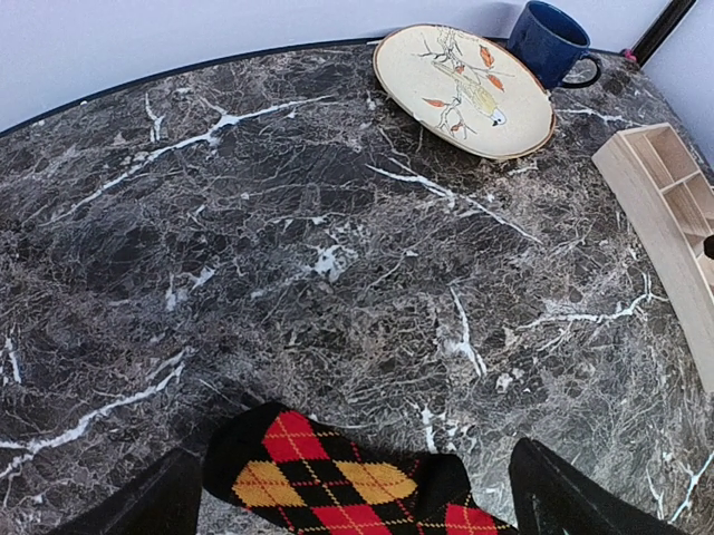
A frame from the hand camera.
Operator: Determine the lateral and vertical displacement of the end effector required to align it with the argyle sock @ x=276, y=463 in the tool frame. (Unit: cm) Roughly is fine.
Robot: left 5 cm; down 11 cm
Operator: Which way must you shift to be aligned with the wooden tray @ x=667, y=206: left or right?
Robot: right
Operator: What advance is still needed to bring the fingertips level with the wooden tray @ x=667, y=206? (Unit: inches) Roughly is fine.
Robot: approximately 9 in
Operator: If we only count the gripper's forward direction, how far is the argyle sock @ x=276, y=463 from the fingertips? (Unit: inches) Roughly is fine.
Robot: approximately 3 in
